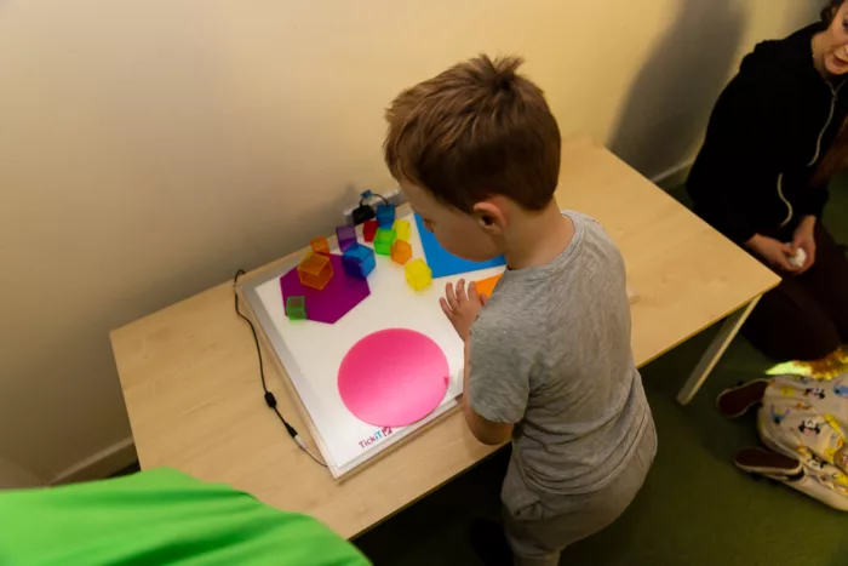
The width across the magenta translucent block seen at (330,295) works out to 0.17 meters.
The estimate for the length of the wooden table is 1.14 meters.
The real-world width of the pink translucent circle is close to 0.19 meters.
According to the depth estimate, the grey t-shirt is 1.05 meters from the camera.
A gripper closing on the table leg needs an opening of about 0.03 meters.
